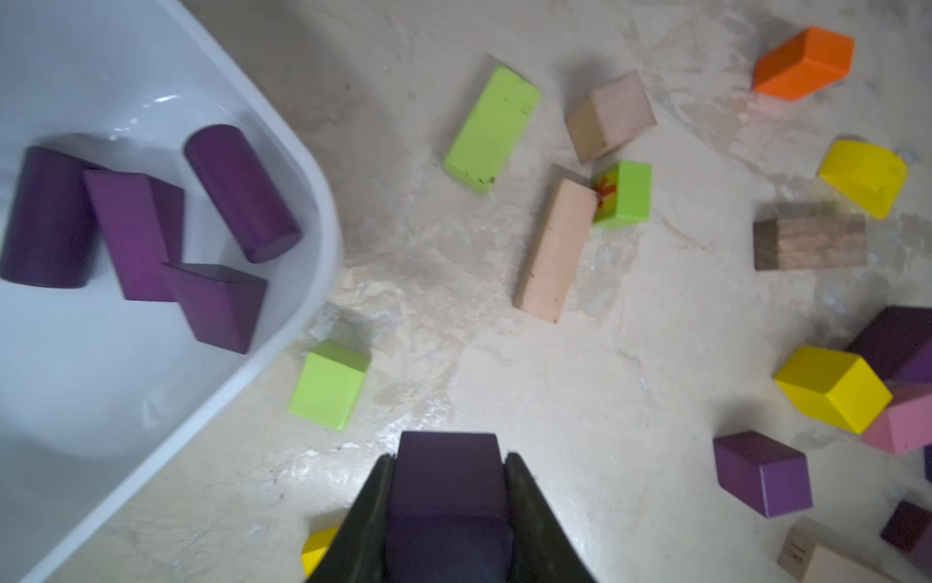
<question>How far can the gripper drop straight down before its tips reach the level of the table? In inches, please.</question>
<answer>3.9 inches</answer>
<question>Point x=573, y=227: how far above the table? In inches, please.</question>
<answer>0.6 inches</answer>
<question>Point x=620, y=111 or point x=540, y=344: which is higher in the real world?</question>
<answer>point x=620, y=111</answer>
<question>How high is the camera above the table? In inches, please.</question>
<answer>7.6 inches</answer>
